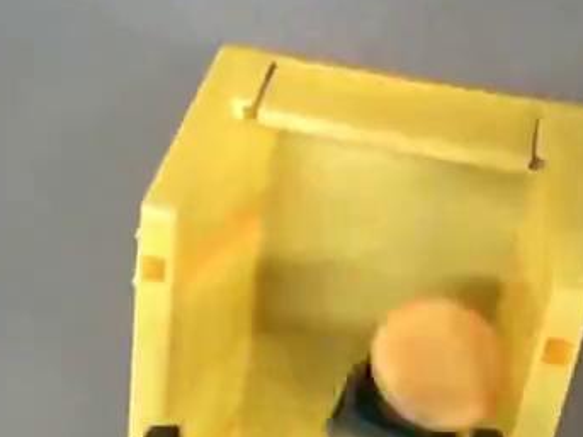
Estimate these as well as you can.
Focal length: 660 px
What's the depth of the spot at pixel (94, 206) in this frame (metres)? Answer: 0.253 metres.
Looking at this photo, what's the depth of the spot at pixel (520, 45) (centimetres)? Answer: 20.2 centimetres.
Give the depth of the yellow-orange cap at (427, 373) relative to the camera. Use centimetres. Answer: 19.4 centimetres.
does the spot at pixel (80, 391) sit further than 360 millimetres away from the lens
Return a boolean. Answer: False
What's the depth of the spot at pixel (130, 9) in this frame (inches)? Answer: 9.1 inches.
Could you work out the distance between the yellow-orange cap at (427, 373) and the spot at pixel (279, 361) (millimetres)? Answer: 72 millimetres.
